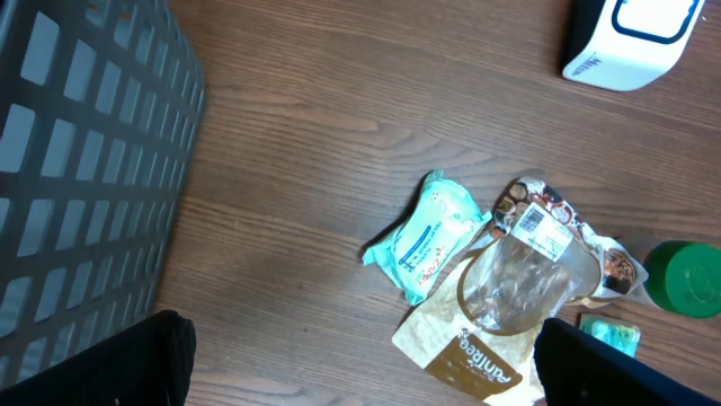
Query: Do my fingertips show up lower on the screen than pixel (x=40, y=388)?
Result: no
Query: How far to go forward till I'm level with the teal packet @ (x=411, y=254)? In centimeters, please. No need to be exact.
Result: ~23 centimeters
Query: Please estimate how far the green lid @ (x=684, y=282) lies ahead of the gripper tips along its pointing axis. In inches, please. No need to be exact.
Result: ~7 inches
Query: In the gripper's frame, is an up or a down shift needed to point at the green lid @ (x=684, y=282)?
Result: down
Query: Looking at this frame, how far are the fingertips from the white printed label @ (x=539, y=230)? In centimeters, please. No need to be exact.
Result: ~31 centimeters
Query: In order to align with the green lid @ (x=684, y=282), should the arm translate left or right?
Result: right
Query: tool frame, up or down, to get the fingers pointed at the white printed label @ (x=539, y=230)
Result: down
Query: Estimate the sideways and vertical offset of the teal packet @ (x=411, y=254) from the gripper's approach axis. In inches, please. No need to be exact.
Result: right: 2 inches; down: 5 inches
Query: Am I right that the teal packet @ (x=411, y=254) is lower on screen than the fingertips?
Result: no
